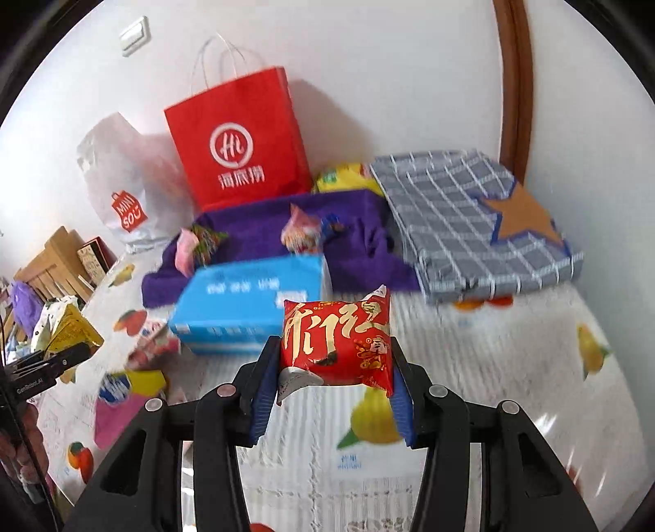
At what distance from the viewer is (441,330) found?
0.227 m

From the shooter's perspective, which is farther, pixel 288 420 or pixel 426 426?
pixel 288 420

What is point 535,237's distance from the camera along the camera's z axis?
0.261 m

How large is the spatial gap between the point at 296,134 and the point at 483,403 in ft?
1.556

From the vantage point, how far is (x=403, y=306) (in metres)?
0.259

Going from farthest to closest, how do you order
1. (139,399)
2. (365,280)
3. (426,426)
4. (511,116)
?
(511,116) → (365,280) → (139,399) → (426,426)

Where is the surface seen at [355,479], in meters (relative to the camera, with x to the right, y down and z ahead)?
(0.016, 0.144, 0.138)

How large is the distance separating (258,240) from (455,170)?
37.1cm

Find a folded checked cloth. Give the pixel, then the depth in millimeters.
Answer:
[471,217], 326 millimeters

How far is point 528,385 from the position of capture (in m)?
0.160

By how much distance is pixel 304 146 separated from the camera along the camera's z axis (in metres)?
0.477

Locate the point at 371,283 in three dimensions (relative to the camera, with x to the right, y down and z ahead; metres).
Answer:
(0.042, 0.006, 0.273)

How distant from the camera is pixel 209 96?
30.1 centimetres

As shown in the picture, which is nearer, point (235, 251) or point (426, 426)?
point (426, 426)

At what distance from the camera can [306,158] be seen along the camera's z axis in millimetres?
494

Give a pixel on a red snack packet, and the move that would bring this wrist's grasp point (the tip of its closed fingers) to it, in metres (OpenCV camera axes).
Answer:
[338, 342], offset (0.001, -0.012, -0.033)

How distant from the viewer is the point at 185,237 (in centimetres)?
32.5

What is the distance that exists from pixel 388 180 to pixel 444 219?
0.106m

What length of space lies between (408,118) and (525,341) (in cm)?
45.8
